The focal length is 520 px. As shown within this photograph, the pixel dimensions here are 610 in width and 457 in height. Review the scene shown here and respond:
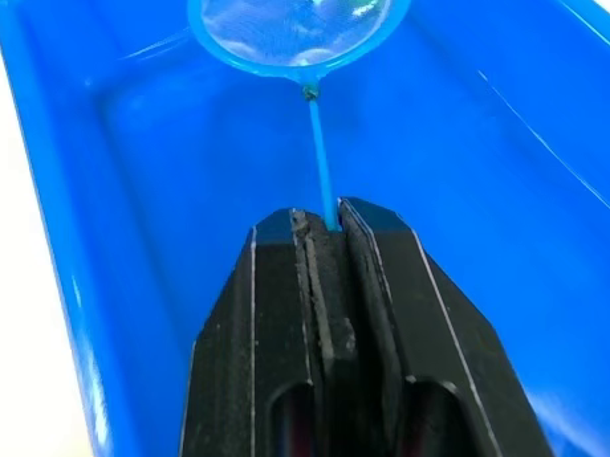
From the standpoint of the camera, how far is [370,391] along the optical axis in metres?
0.064

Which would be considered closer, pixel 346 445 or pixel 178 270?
pixel 346 445

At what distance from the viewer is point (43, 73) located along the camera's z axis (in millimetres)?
203

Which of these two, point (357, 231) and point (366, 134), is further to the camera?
point (366, 134)

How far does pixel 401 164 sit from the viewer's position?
0.221 metres

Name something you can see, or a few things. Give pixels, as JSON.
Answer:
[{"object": "net", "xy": [297, 3]}]

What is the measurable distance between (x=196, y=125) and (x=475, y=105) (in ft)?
0.418

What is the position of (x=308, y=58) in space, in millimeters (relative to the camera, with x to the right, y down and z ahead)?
(1, -53, 161)

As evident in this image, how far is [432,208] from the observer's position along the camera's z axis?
0.693 feet

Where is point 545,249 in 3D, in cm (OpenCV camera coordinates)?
(9.0, 0.8, 19.9)

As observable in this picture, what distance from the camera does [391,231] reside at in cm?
7.5

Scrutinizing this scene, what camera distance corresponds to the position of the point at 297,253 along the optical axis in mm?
73

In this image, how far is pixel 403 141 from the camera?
226 millimetres

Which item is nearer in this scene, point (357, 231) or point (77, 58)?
point (357, 231)

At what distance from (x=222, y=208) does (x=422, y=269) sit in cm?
16.2

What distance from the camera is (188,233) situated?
0.217 meters

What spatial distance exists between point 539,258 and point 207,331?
16.7cm

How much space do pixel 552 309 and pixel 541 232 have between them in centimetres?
3.0
